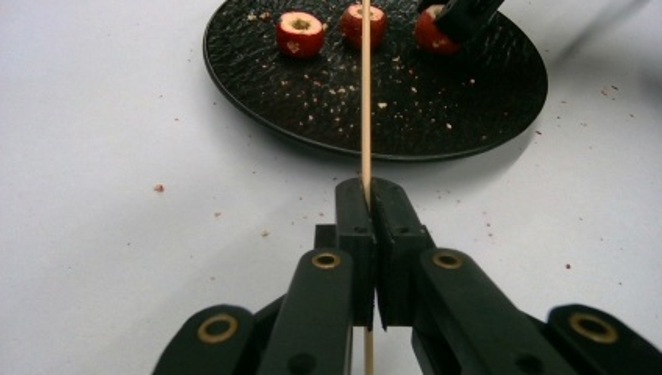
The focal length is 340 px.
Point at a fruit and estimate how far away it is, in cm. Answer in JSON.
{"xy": [302, 33], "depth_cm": 20.0}
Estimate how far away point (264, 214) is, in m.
0.15
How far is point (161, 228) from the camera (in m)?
0.15
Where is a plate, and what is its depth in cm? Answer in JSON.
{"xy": [391, 110], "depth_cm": 18.9}
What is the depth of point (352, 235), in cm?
7.7
